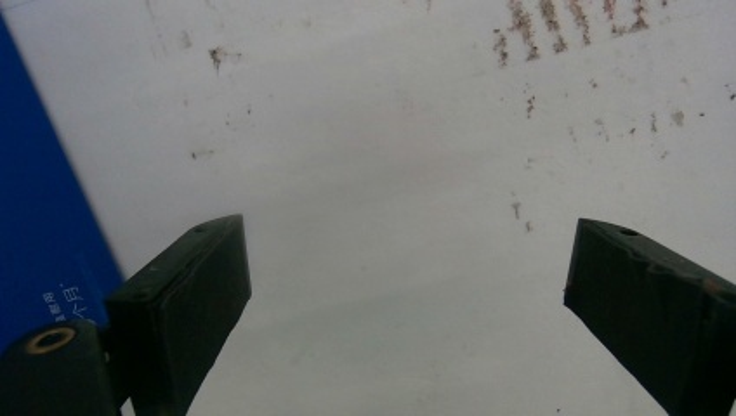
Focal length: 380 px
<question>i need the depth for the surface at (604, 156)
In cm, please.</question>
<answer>16.3 cm</answer>
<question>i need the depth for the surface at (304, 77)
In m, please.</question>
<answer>0.158 m</answer>
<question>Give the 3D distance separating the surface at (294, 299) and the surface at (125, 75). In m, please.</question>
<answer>0.122 m</answer>
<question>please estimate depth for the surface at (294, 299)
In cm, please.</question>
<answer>17.9 cm</answer>
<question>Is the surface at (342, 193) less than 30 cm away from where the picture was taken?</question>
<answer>yes</answer>
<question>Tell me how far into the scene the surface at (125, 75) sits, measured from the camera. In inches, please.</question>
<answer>6.3 in</answer>
